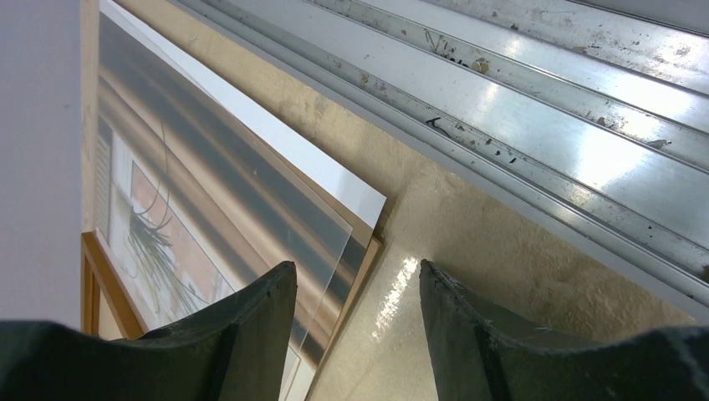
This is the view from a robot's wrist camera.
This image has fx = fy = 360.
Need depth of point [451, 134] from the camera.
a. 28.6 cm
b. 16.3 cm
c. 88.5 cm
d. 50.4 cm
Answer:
b.
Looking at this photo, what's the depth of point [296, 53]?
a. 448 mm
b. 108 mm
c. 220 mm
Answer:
c.
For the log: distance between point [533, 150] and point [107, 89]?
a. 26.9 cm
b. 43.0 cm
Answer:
b.
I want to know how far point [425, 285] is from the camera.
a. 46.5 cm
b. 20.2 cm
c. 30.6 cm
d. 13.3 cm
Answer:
d.
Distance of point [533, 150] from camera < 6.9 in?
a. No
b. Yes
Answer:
b.
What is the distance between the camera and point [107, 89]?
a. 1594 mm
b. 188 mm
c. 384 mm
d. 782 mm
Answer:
c.
